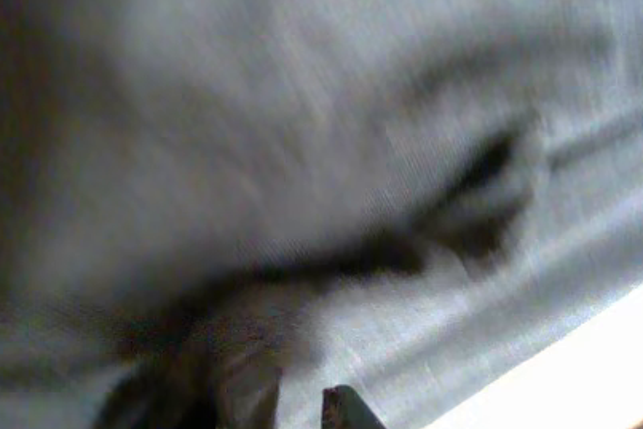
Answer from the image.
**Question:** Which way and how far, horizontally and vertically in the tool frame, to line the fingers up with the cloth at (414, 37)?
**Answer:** Right by 2.2 cm, then up by 6.2 cm

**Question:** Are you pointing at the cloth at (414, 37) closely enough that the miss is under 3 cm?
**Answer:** No

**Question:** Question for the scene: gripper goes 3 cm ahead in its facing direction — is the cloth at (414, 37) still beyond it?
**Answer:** No

